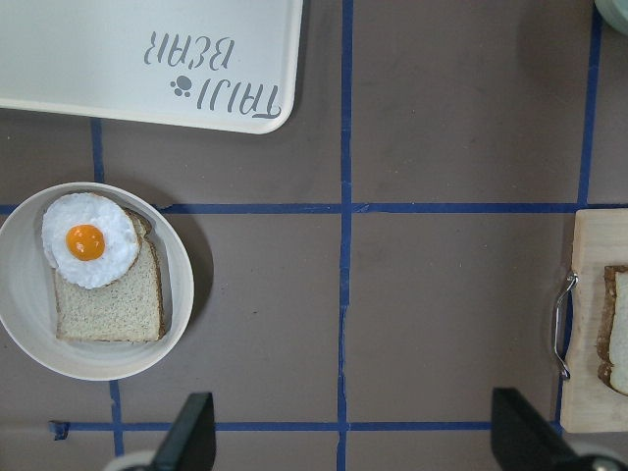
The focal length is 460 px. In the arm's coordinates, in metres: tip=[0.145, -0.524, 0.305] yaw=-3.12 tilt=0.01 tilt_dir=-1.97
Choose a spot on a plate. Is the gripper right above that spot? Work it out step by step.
Plate: at (26, 289)
Where the gripper would land: (327, 262)
Error right in the picture ≈ -0.307 m
Error up in the picture ≈ -0.021 m
Picture right, in the arm's axes = (cos(yaw), sin(yaw)) = (cos(-3.12), sin(-3.12)) = (-1.000, -0.022)
Picture up, in the arm's axes = (-sin(yaw), cos(yaw)) = (0.022, -1.000)
Move = error right × picture right + error up × picture up = -0.307 × (-1.000, -0.022) + (-0.021) × (0.022, -1.000) = (0.307, 0.028) m
Goal = tip + move = (0.145, -0.524) + (0.307, 0.028) = (0.452, -0.496) m
Length of the move = √(0.307² + 0.028²) = 0.308 m
Lined up (within 0.02 m)? 0.308 ≥ 0.02, so no
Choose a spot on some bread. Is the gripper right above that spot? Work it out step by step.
Bread: at (613, 329)
Where the gripper would land: (327, 262)
Error right in the picture ≈ 0.280 m
Error up in the picture ≈ -0.067 m
Picture right, in the arm's axes = (cos(yaw), sin(yaw)) = (cos(-3.12), sin(-3.12)) = (-1.000, -0.022)
Picture up, in the arm's axes = (-sin(yaw), cos(yaw)) = (0.022, -1.000)
Move = error right × picture right + error up × picture up = 0.280 × (-1.000, -0.022) + (-0.067) × (0.022, -1.000) = (-0.281, 0.061) m
Goal = tip + move = (0.145, -0.524) + (-0.281, 0.061) = (-0.136, -0.463) m
Length of the move = √((-0.281)² + 0.061²) = 0.288 m
Lined up (within 0.02 m)? 0.288 ≥ 0.02, so no
